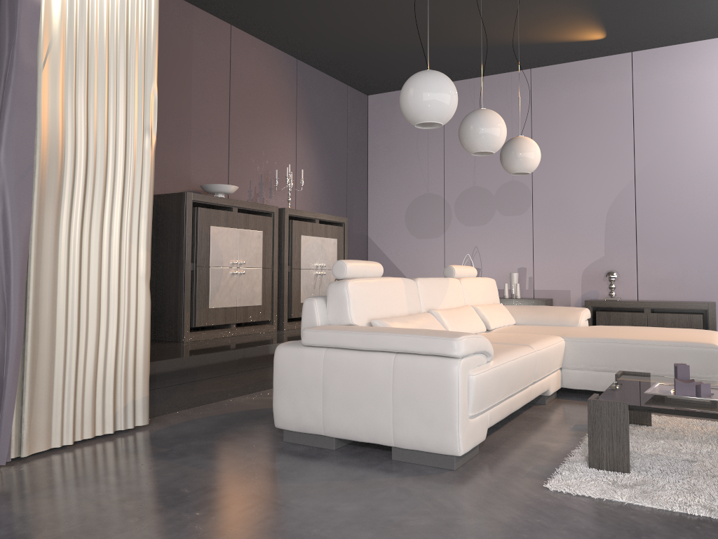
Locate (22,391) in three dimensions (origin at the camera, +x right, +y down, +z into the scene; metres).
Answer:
(-1.41, 0.64, 2.61)

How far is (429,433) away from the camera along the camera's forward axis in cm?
249

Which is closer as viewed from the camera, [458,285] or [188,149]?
[458,285]

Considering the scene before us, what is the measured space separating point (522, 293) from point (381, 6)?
3.26m

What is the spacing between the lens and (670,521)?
1956 millimetres

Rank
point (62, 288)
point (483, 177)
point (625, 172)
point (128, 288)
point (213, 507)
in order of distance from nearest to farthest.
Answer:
1. point (213, 507)
2. point (62, 288)
3. point (128, 288)
4. point (625, 172)
5. point (483, 177)

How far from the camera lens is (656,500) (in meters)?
2.12

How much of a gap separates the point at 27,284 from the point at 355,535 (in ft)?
5.69

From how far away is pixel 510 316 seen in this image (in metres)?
4.71

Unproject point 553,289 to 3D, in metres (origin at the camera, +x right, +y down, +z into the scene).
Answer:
(2.01, 0.52, 6.41)

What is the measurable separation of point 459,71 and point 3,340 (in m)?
5.48

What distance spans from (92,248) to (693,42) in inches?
223

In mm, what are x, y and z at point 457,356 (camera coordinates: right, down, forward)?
(391, 468, 2463)

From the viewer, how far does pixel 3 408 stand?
2345mm

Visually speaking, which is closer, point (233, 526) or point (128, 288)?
point (233, 526)

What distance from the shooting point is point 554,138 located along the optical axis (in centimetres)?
649

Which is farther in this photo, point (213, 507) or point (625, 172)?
point (625, 172)

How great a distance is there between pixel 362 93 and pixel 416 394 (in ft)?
18.3

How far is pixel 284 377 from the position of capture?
2.86 m

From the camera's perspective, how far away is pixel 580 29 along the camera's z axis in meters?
5.59

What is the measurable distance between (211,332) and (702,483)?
3.35 m

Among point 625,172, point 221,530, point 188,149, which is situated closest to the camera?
point 221,530

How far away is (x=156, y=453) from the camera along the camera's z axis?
2691mm
